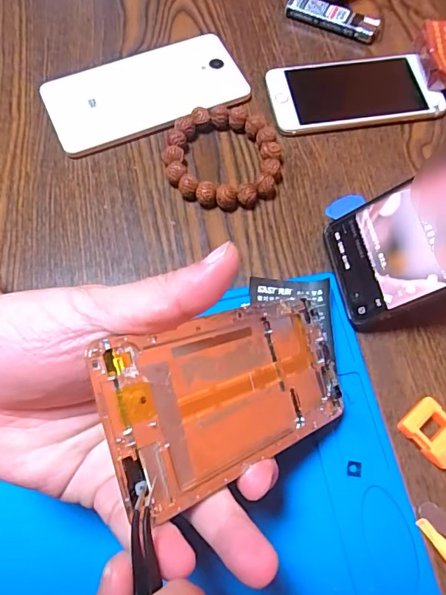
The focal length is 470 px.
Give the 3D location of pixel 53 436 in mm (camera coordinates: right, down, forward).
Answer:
(-69, 57, 193)

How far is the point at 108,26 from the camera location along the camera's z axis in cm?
42.5

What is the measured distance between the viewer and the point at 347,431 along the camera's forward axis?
267 millimetres

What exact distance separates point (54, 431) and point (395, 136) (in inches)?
12.54

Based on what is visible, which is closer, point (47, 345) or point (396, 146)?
point (47, 345)

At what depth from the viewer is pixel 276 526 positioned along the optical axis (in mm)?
247

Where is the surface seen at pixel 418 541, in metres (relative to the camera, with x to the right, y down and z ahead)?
(0.105, 0.131, 0.242)

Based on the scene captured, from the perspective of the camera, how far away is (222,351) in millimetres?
209

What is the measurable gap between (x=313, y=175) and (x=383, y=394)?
167 mm

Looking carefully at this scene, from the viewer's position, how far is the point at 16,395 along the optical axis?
17.8 cm

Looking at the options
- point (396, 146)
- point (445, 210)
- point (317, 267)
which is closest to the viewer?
point (445, 210)

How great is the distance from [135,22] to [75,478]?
15.12 inches

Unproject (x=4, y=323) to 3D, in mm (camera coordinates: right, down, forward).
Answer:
(-79, 10, 173)

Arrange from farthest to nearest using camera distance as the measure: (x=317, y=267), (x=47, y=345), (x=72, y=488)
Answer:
(x=317, y=267) > (x=72, y=488) > (x=47, y=345)

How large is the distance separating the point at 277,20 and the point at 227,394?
36.3cm

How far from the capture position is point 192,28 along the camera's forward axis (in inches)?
16.48

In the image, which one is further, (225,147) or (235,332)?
(225,147)

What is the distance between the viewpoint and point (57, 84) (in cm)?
37.6

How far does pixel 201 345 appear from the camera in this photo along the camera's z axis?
0.663ft

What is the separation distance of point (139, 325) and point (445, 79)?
12.90 inches

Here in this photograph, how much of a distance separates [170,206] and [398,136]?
18.4cm

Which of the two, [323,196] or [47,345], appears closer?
[47,345]

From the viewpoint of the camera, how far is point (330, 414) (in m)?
0.248
